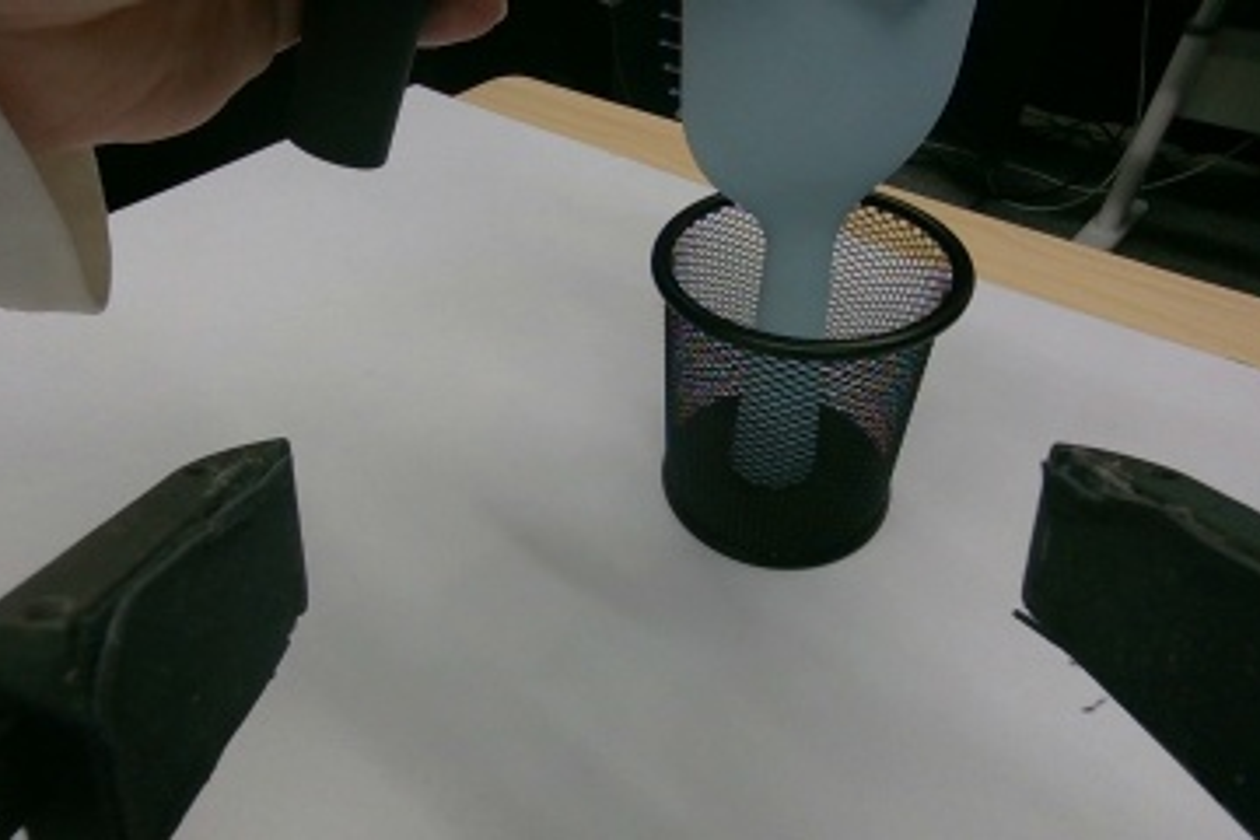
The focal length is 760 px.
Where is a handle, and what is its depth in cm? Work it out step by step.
Pixel: (369, 71)
Edges: (299, 63), (405, 88)
Apparent size = √((405 − 299)² + (88 − 63)²) = 109 px
Physical size ≈ 2.5 cm
Distance from the camera = focal length × physical size / apparent size = 760 × 2.5 / 109 = 17.4 cm
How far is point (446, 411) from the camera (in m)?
0.323
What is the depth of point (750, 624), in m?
0.244
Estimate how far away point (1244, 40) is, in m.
1.217
